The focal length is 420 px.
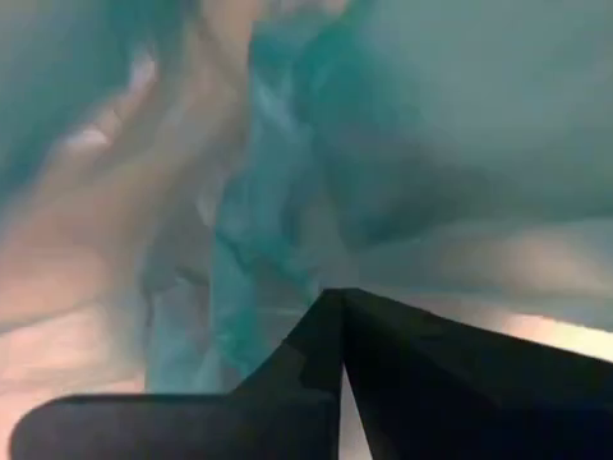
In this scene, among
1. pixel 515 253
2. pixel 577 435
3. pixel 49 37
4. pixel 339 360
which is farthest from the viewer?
pixel 515 253

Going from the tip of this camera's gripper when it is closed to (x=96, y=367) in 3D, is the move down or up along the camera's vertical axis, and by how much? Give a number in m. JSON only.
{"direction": "down", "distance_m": 0.041}

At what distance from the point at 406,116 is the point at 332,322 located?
11.2cm

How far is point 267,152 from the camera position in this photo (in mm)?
168

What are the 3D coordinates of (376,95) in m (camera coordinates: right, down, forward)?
(0.028, -0.054, 0.166)

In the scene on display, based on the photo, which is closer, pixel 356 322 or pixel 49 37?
pixel 356 322

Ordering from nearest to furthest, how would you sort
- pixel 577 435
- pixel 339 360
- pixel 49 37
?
pixel 577 435
pixel 339 360
pixel 49 37

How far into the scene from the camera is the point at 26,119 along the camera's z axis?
0.155 metres

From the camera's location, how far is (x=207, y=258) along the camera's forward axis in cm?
17.3

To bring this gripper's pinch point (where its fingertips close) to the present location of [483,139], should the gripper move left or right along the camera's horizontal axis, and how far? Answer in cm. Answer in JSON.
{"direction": "right", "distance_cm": 6.5}

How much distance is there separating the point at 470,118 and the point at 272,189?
8.6 centimetres

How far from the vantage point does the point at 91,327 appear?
0.173 metres

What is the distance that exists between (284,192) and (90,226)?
8.0 cm

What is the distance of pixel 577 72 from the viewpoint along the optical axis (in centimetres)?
16.9

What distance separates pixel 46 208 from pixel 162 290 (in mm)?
56

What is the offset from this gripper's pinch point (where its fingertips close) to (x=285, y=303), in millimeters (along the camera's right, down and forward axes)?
(-18, 13, 72)

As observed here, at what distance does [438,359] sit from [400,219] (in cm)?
12.1

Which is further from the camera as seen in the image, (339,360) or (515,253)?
(515,253)

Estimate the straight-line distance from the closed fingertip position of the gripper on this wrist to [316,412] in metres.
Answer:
0.064

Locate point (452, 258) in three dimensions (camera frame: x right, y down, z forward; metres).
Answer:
(0.064, 0.013, 0.182)

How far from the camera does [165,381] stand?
18.0 cm

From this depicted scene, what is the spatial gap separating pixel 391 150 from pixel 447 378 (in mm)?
123

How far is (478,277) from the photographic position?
7.20 inches

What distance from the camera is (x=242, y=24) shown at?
158 millimetres

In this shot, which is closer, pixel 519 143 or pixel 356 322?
pixel 356 322

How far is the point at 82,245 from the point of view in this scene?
0.165 m

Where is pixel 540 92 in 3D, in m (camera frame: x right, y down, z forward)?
(0.095, -0.056, 0.169)
